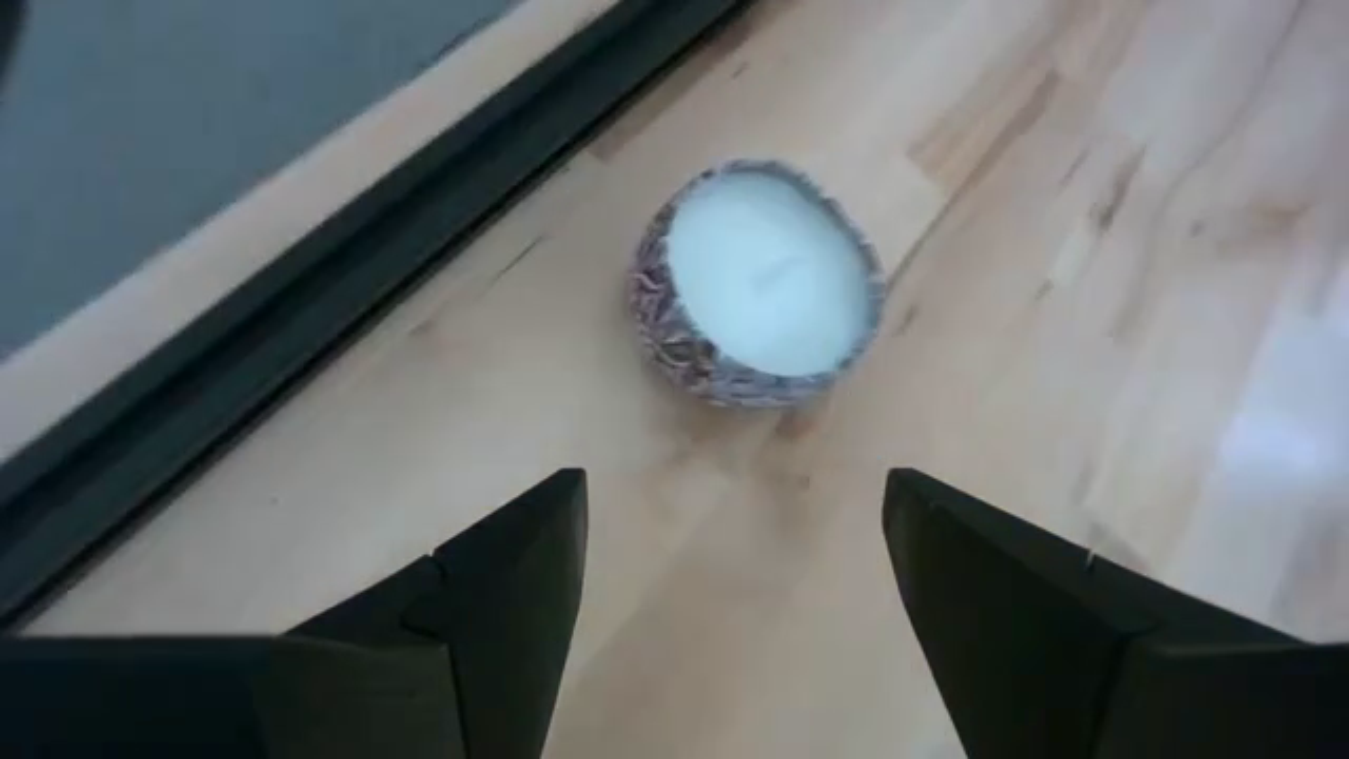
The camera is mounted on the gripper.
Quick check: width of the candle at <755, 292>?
about 0.059 meters
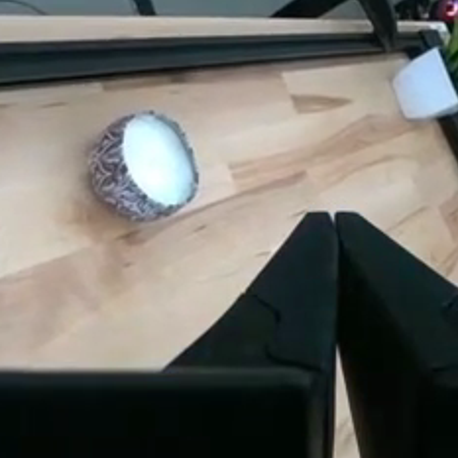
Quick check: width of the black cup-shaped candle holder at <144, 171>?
about 0.065 meters
